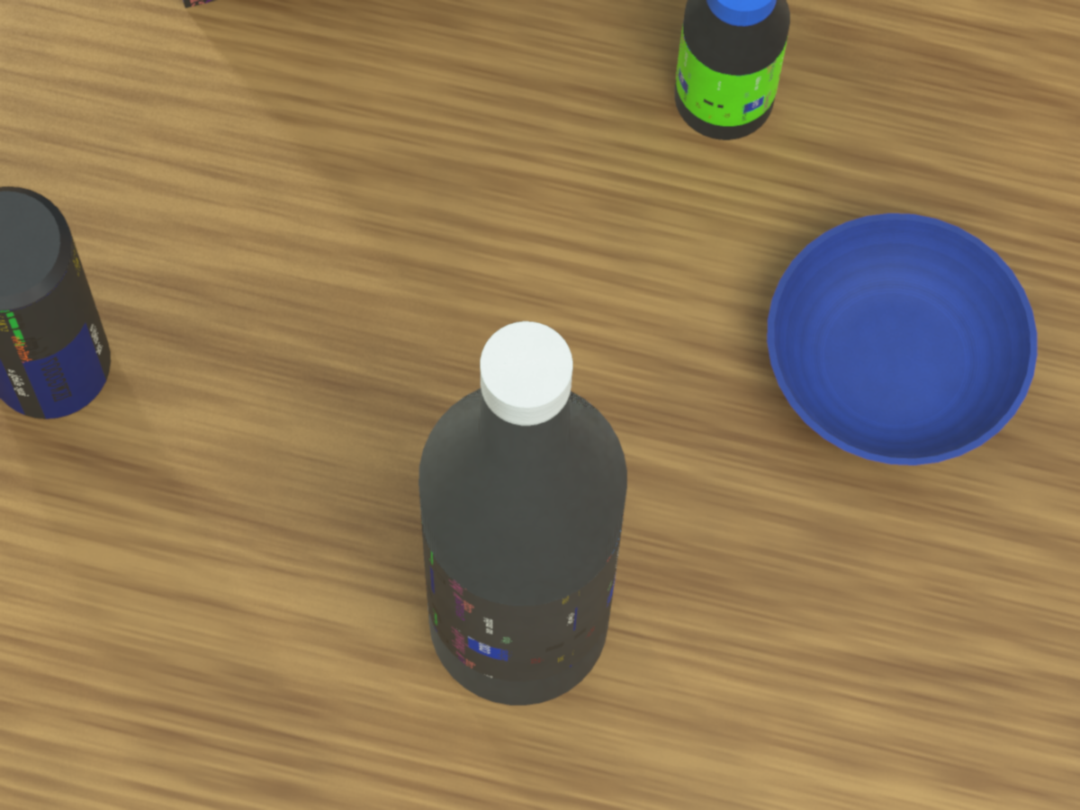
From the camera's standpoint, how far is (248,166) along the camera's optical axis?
130.7cm

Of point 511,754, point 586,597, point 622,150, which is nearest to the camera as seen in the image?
point 586,597

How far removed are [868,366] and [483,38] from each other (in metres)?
0.233

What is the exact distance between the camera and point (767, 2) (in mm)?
1217

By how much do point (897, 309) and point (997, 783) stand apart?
21.3cm

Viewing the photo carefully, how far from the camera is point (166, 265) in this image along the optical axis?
50.78 inches

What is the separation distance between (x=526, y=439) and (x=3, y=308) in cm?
26.6

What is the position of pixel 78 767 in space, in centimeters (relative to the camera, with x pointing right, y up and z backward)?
(-19.1, -15.0, -121.2)

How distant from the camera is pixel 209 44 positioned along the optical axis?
4.355 feet

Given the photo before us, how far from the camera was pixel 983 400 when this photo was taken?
1.262 metres

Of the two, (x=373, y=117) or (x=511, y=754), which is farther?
(x=373, y=117)

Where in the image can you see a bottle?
[521, 524]

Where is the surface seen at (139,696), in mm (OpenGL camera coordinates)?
(-168, -122, -1223)

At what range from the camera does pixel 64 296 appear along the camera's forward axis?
1.161 metres

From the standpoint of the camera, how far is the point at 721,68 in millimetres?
1250

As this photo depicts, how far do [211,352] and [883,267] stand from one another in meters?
0.296

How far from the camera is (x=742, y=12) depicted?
3.990 feet

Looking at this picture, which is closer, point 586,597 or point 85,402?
point 586,597
